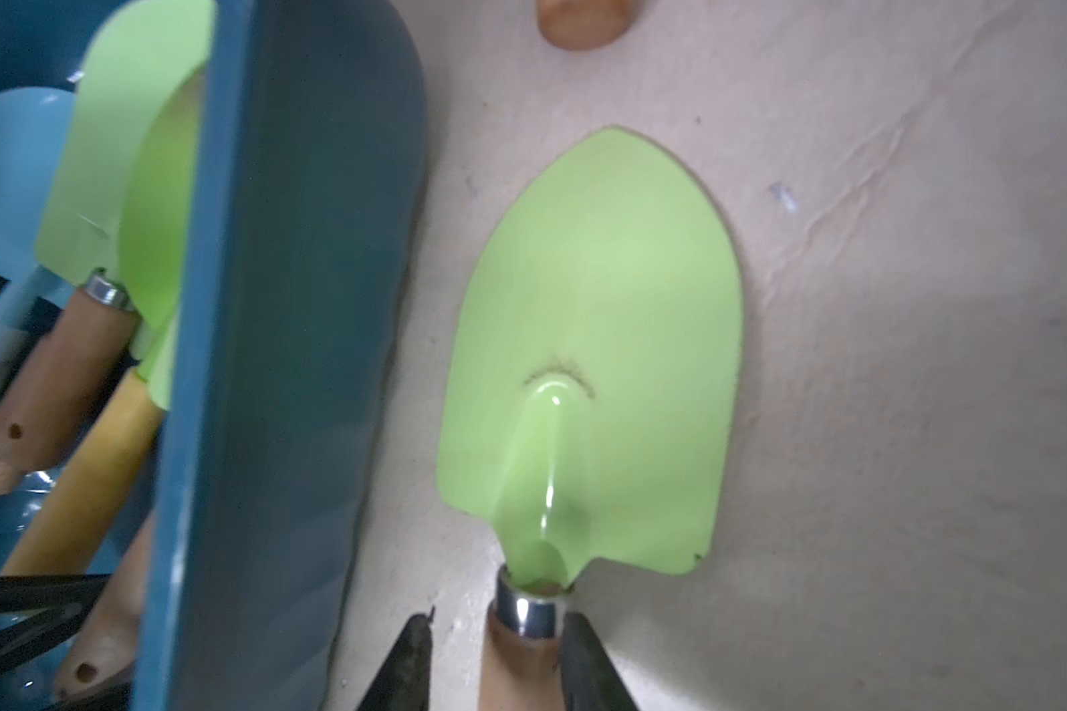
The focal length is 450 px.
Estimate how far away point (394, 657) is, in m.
0.08
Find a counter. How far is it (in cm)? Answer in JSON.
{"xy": [940, 481], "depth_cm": 8.7}
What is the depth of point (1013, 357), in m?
0.08
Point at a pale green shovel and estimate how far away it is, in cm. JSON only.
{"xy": [592, 354], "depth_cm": 10.4}
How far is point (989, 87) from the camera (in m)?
0.08
